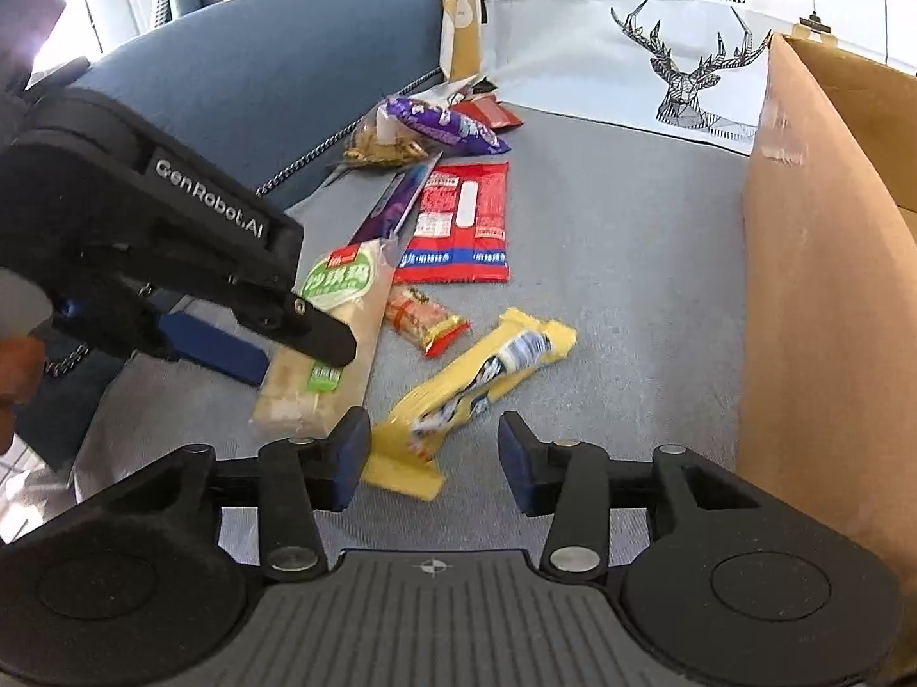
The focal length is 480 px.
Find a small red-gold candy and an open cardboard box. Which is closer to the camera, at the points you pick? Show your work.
Small red-gold candy: pixel (427, 320), depth ≈ 23.3 cm
Open cardboard box: pixel (824, 295), depth ≈ 11.2 cm
Depths: 11.2 < 23.3
Closer to the camera: open cardboard box
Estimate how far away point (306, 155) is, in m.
0.346
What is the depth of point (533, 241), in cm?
28.5
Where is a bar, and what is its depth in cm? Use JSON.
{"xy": [357, 376], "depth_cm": 20.3}
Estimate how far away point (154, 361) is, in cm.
23.6
